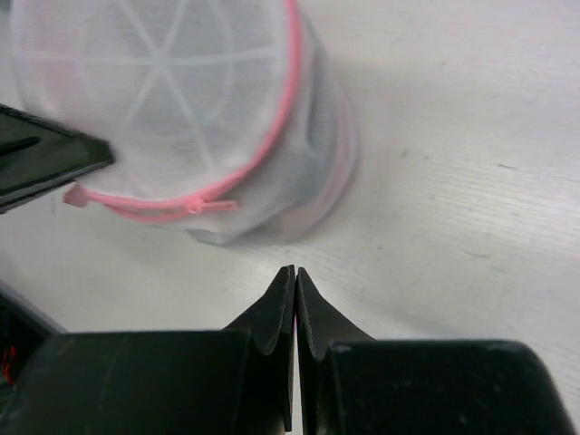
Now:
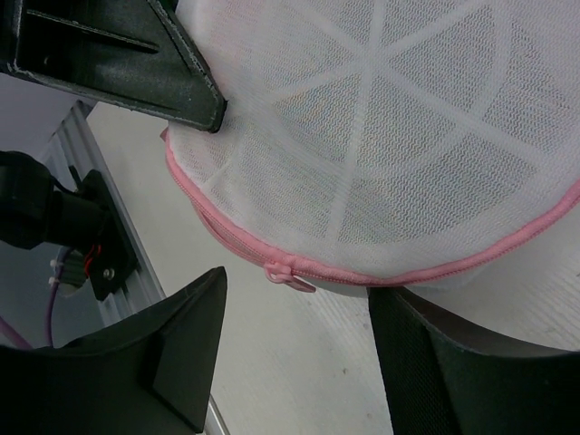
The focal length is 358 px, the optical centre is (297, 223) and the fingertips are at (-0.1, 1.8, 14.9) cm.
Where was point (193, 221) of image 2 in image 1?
[96, 272]
